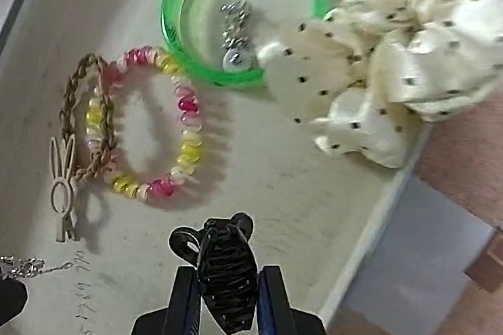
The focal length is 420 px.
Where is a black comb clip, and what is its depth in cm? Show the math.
Position in the image: (219, 253)
Edges: (207, 220), (237, 332)
Size in pixels = sqrt((237 - 207)^2 + (332 - 220)^2) = 116 px
Real size ≈ 3.6 cm
Distance = focal length * real size / size in pixels = 420 * 3.6 / 116 = 13.0 cm
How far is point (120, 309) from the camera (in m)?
0.204
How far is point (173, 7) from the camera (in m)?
0.188
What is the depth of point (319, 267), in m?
0.175
